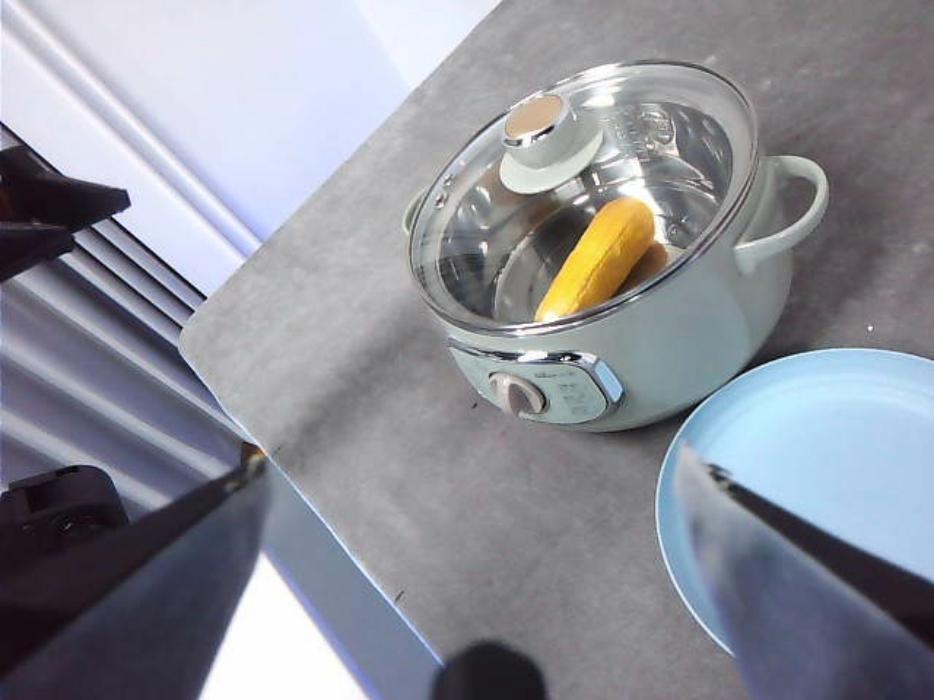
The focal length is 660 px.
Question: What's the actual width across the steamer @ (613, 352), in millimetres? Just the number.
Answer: 244

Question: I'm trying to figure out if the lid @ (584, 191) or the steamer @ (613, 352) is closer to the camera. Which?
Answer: steamer

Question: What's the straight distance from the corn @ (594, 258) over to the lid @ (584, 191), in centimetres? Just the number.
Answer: 9.2

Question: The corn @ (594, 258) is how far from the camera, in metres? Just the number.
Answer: 0.455

